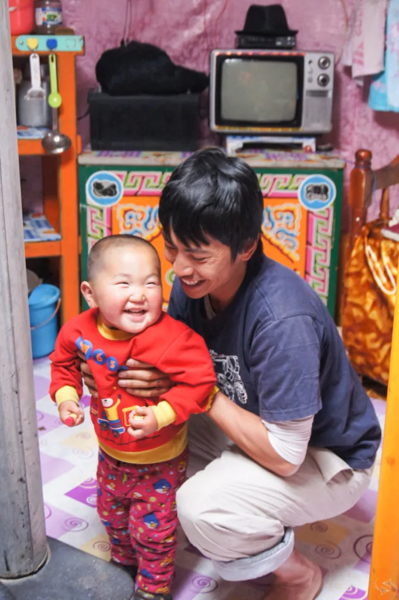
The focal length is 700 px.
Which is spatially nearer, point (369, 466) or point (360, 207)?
point (369, 466)

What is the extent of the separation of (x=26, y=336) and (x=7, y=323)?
55 mm

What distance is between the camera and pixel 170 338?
1.28 metres

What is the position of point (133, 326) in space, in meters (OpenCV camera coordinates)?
(-0.12, 0.05, 1.28)

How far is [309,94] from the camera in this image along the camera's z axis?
277 cm

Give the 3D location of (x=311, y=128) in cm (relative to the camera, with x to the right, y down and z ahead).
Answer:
(45, -69, 282)

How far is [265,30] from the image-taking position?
2.75 m

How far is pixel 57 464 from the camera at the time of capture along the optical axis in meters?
2.03

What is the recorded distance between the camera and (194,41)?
306 centimetres

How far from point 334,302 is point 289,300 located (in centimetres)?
173

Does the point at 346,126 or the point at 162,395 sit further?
the point at 346,126

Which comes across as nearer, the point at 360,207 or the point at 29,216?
the point at 360,207

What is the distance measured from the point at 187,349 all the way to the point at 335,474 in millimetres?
418

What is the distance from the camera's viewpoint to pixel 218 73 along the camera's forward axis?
272 cm

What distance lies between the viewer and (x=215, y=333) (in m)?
1.40

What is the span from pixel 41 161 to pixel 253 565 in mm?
2227

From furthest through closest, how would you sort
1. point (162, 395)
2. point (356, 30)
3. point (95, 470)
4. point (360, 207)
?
point (356, 30)
point (360, 207)
point (95, 470)
point (162, 395)

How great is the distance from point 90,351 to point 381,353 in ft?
4.27

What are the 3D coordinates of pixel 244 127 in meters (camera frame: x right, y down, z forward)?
(0.18, -0.69, 2.80)

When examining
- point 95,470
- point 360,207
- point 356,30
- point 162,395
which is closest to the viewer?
point 162,395

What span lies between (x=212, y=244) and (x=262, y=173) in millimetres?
1512

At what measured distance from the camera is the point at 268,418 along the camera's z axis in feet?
4.13

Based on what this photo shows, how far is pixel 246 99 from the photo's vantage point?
277 cm
